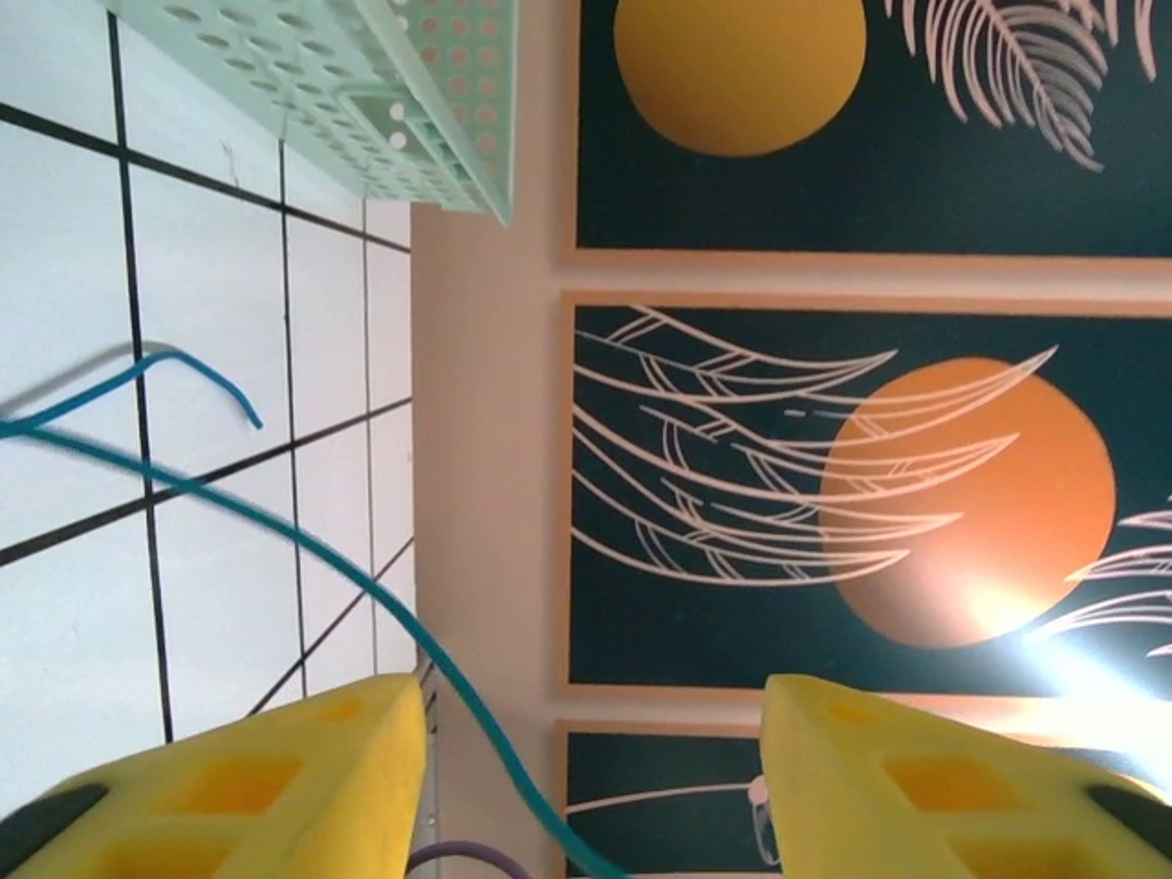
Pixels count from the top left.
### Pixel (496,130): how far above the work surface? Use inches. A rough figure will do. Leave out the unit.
3

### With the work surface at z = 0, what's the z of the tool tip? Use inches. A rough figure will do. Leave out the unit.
5

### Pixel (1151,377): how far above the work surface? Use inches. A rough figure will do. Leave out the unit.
22

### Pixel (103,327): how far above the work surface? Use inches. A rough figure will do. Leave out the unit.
0

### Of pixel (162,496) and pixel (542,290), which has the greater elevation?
pixel (542,290)

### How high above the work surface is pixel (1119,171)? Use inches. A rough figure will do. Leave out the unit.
20

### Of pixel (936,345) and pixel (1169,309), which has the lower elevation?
pixel (936,345)

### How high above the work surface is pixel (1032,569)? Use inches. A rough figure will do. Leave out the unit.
19

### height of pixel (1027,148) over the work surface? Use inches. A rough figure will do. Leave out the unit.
17

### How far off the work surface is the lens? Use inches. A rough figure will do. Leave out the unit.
5

